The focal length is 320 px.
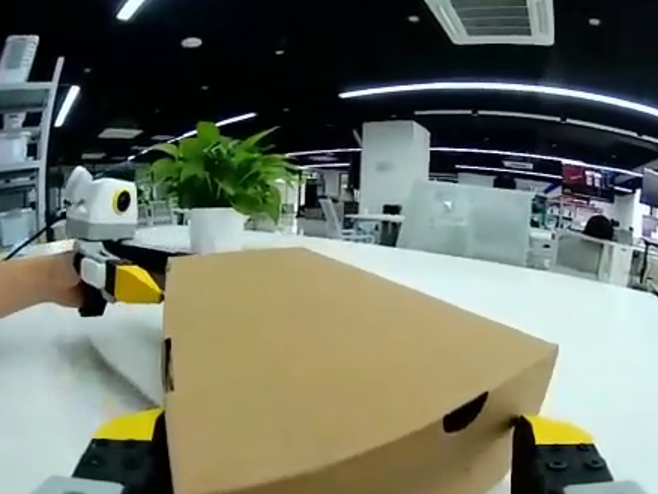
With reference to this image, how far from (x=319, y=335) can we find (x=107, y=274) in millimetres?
193

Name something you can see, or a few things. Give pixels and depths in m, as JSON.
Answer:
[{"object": "potted plant", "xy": [220, 182], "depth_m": 0.659}, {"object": "box", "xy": [320, 391], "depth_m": 0.093}]

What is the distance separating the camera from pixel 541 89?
267.3 centimetres

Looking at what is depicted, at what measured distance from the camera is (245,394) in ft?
0.289

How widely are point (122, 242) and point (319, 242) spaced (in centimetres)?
83.4

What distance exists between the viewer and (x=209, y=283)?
201 millimetres

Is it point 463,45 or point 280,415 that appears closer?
point 280,415

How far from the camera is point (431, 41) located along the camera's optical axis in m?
2.449

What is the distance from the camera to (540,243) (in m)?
2.384

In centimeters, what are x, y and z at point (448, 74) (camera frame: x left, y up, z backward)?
(-135.0, 201.8, -306.4)

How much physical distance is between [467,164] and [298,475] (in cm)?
609.3

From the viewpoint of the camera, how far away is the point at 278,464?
61 mm

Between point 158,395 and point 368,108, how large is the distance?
5064 mm

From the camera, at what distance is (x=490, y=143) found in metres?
4.918

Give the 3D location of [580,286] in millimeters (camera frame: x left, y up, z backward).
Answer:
(-646, -83, -619)

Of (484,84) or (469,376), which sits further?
(484,84)

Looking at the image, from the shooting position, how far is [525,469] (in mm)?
63

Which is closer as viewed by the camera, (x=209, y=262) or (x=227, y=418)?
(x=227, y=418)
